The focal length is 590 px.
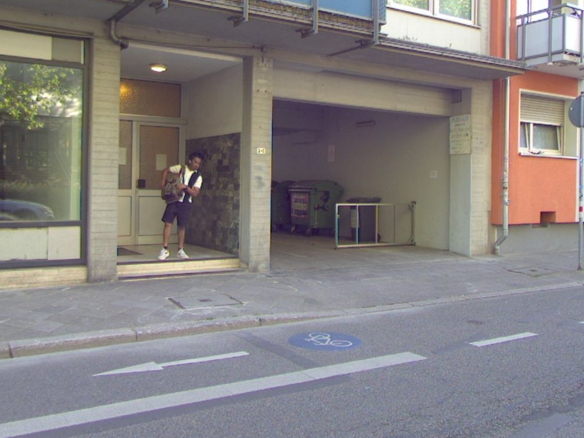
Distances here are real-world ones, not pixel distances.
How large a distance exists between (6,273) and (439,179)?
9148mm

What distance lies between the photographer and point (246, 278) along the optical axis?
8.69 meters

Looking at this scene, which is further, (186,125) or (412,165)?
(412,165)

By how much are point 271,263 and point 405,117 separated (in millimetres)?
5898

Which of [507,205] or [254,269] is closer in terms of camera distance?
[254,269]

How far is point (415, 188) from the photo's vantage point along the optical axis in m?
13.8

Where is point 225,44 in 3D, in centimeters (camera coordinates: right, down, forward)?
(-105, -265, 905)

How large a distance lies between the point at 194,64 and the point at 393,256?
5056 millimetres

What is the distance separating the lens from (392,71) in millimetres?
11039

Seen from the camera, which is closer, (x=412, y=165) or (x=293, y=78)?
(x=293, y=78)

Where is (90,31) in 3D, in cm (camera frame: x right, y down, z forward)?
(-280, -250, 781)

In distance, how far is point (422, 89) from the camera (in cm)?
1234

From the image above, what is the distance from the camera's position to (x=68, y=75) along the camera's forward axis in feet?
27.2

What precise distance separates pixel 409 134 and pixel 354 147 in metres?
1.97

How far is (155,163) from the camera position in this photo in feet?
36.4

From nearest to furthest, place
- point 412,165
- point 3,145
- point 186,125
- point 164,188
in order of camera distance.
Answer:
point 164,188, point 186,125, point 412,165, point 3,145

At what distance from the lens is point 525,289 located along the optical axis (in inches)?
358

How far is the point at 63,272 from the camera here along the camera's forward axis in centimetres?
793

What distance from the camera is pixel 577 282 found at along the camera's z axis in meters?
9.97

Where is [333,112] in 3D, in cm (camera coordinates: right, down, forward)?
(111, -284, 1611)

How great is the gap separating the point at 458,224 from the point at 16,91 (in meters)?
9.14

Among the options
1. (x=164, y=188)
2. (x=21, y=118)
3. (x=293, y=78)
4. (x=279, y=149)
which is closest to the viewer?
(x=164, y=188)

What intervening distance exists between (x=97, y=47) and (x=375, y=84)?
5684mm
